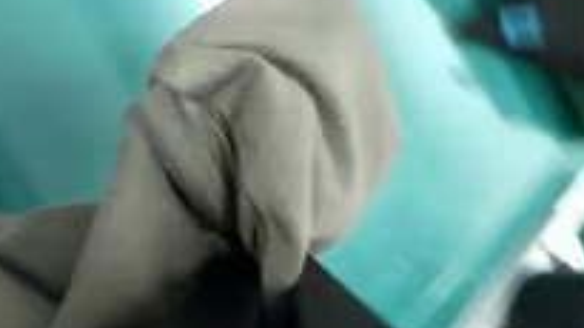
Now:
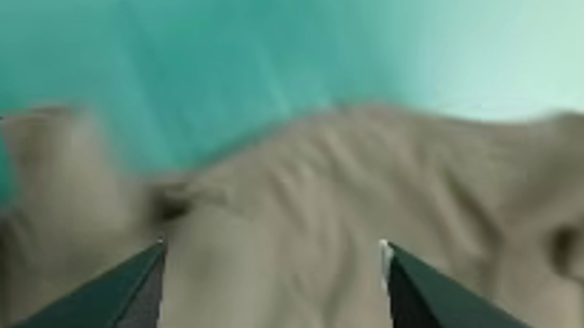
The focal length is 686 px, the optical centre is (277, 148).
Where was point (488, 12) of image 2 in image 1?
out of view
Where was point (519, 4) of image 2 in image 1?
out of view
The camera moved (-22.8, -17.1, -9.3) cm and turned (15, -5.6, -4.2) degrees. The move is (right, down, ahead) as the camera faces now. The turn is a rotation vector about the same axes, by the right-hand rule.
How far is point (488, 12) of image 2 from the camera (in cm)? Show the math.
Match in image 1: out of view, so can't triangulate
Estimated depth ~ 60.0 cm
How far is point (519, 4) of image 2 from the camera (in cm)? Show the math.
Match in image 1: out of view, so can't triangulate
Estimated depth ~ 63.1 cm
